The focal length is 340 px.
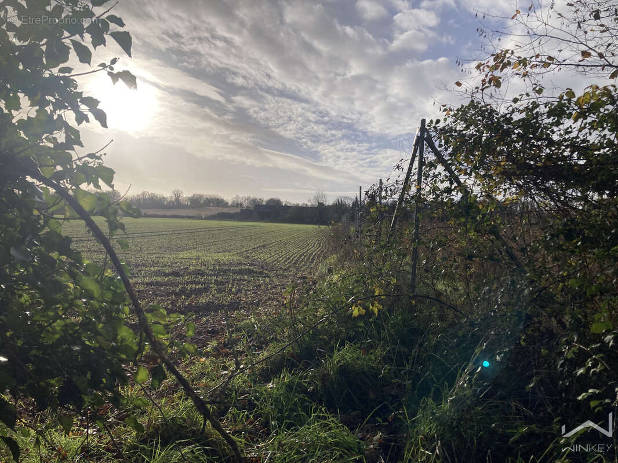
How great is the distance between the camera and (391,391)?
10.6 ft

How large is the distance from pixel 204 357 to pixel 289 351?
1.28 m

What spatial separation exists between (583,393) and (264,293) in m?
7.61

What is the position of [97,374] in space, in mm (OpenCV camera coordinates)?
(-993, 672, 1611)

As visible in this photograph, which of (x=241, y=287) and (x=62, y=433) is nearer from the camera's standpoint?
(x=62, y=433)

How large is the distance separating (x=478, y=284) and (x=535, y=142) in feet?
4.77

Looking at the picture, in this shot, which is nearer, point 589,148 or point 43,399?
point 43,399

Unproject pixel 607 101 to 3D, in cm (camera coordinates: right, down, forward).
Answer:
(214, -94, 247)

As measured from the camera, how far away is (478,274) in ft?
13.1

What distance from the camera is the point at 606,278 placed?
2635mm

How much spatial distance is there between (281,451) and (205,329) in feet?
12.2

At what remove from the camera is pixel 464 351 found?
3.38 m

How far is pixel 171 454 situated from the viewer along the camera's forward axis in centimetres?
240

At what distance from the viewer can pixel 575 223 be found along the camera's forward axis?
104 inches

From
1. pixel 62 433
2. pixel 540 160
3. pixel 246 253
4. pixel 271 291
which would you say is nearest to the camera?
pixel 62 433

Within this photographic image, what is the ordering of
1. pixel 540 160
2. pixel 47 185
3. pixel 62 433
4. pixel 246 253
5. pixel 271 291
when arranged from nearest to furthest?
pixel 47 185
pixel 62 433
pixel 540 160
pixel 271 291
pixel 246 253

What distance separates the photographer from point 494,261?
11.5 ft

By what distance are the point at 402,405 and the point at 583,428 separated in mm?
1387

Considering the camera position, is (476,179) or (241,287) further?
(241,287)

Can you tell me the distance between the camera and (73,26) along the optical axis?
4.80ft

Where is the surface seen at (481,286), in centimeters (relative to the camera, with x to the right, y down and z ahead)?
(171, 54, 341)

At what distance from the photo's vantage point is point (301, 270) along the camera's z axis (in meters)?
13.3

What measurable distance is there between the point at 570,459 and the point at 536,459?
0.19 metres
